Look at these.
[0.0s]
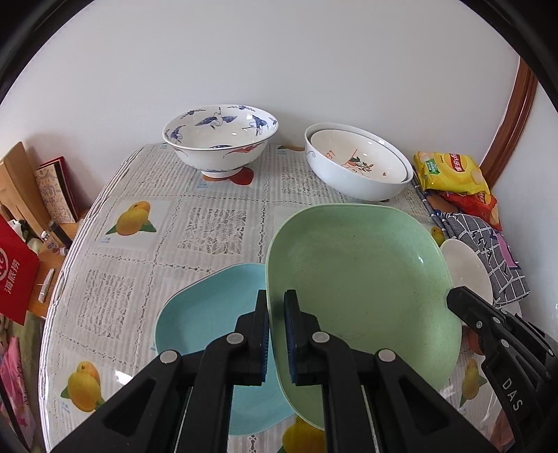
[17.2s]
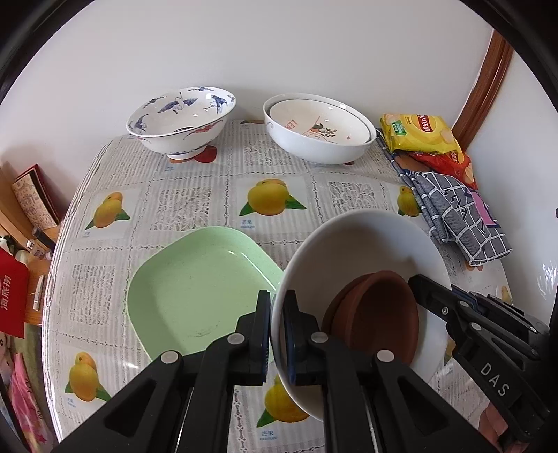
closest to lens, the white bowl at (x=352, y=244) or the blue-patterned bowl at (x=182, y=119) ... The white bowl.
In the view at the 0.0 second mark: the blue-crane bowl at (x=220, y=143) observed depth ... 0.36 m.
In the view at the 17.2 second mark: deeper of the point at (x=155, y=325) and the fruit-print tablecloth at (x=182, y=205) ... The fruit-print tablecloth at (x=182, y=205).
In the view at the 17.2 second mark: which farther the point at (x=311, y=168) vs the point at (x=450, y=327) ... The point at (x=311, y=168).
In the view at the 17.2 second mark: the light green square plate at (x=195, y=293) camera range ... 0.20 m.
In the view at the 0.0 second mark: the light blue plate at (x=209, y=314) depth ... 0.19 m.
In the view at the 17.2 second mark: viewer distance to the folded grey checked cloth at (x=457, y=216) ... 0.25 m.
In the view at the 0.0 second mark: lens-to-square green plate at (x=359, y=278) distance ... 0.15 m.
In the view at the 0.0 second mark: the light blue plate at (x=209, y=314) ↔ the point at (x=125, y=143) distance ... 0.46 m.
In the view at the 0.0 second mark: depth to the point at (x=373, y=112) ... 0.36 m.
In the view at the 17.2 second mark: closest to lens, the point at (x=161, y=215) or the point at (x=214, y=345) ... The point at (x=214, y=345).
